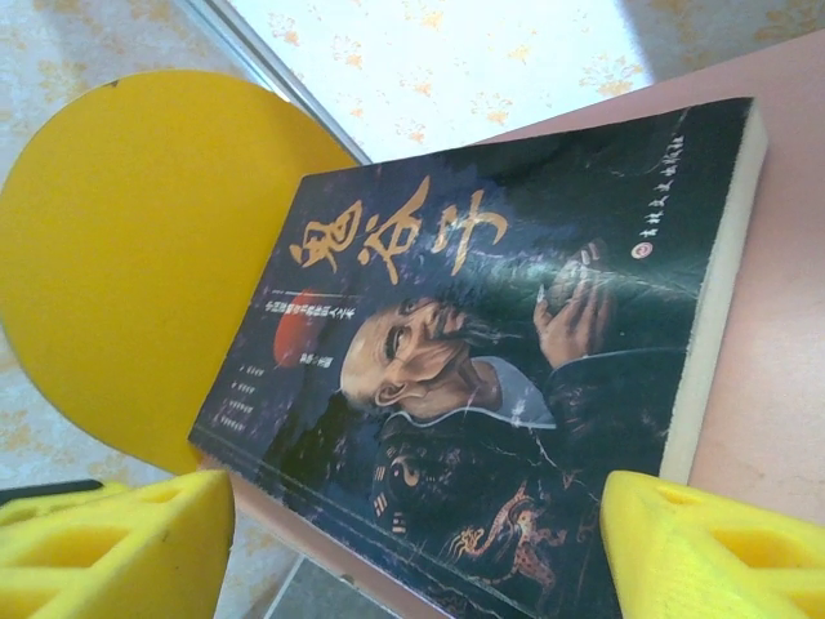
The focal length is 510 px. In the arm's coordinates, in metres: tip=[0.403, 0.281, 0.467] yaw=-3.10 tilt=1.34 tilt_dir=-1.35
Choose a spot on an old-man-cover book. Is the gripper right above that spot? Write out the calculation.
Old-man-cover book: at (490, 361)
Going straight down, the gripper lands at: (503, 547)
Error right in the picture ≈ 0.006 m, ignoring height (the point only appears left of the landing spot because of the viewpoint)
Error up in the picture ≈ 0.047 m
Picture right, in the arm's axes = (cos(yaw), sin(yaw)) = (cos(-3.10), sin(-3.10)) = (-0.999, -0.042)
Picture up, in the arm's axes = (-sin(yaw), cos(yaw)) = (0.042, -0.999)
Move = error right · picture right + error up · picture up = 0.006 · (-0.999, -0.042) + 0.047 · (0.042, -0.999) = (-0.004, -0.047) m
New position = tip + move = (0.403, 0.281) + (-0.004, -0.047) = (0.399, 0.234) m
Length of the move = √((-0.004)² + (-0.047)²) = 0.047 m
Lined up (within 0.02 m)? 0.047 ≥ 0.02, so no
